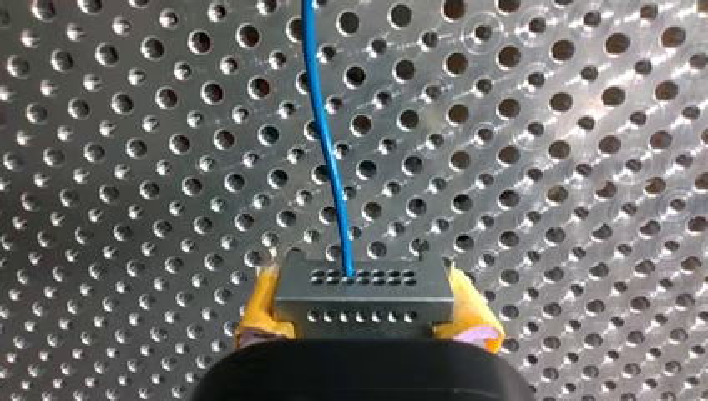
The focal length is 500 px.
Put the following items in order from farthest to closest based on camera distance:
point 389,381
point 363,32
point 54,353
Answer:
point 54,353 → point 363,32 → point 389,381

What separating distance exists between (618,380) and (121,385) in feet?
0.88

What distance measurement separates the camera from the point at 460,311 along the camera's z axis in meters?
0.12

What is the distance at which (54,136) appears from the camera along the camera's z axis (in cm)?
22.4

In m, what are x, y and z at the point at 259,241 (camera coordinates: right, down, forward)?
(-0.046, 0.013, 0.240)

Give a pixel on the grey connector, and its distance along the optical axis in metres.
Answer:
(364,289), 0.116 metres

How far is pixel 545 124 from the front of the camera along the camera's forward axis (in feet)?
0.68

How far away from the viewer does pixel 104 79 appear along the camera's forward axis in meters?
0.21

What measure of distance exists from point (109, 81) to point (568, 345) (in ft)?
0.80

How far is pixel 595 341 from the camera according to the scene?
0.829 feet

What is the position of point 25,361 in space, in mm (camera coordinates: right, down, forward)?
(-186, 83, 283)

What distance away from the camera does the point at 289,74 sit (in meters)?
0.20

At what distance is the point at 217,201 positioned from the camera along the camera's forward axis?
0.23m

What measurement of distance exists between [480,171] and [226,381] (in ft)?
0.54

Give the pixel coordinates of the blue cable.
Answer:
[326,142]

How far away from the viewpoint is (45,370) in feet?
0.93

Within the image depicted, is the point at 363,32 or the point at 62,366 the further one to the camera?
the point at 62,366

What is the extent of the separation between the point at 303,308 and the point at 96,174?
0.532ft

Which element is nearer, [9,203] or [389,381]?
[389,381]
